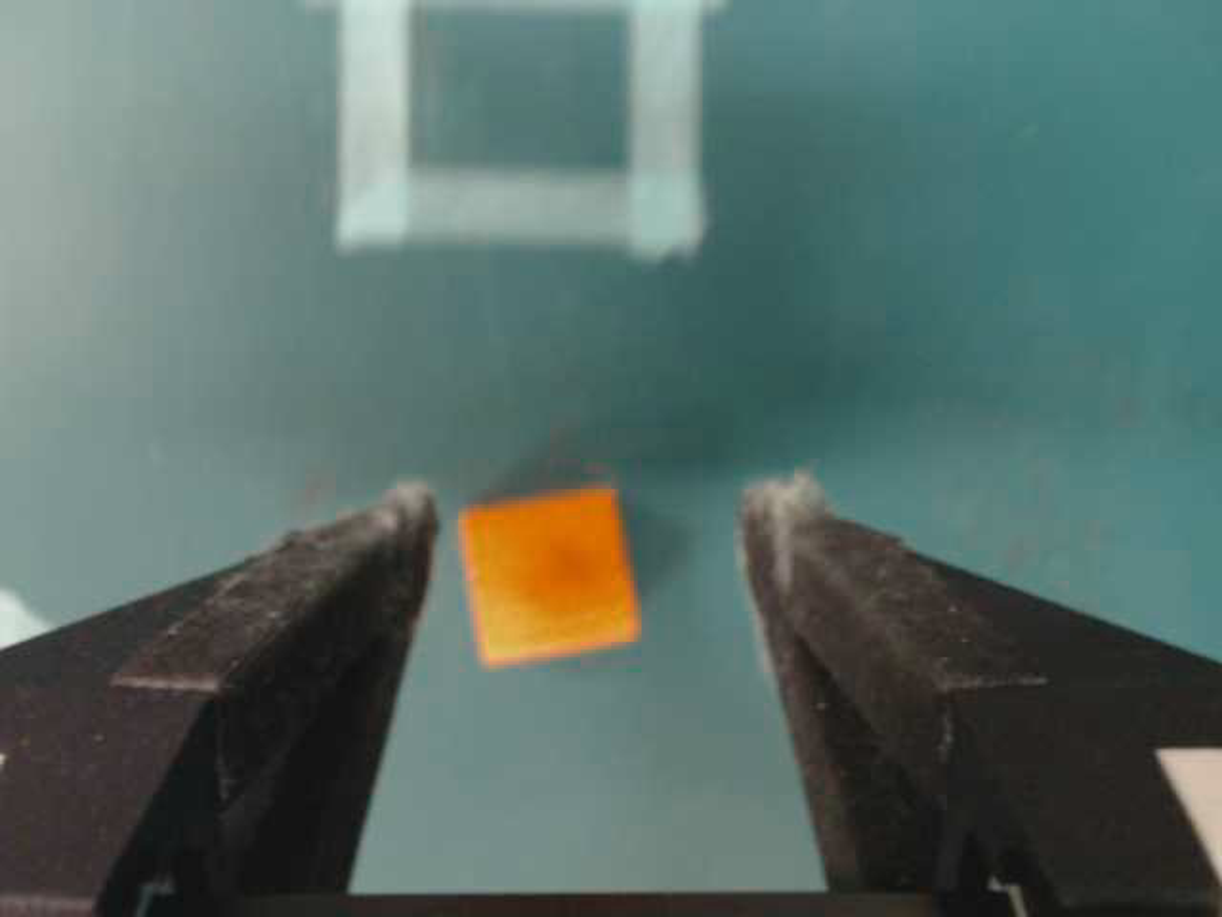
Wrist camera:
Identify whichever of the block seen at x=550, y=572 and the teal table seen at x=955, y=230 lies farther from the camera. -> the teal table
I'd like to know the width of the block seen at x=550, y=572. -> around 27 mm
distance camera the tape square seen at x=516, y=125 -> around 234 mm
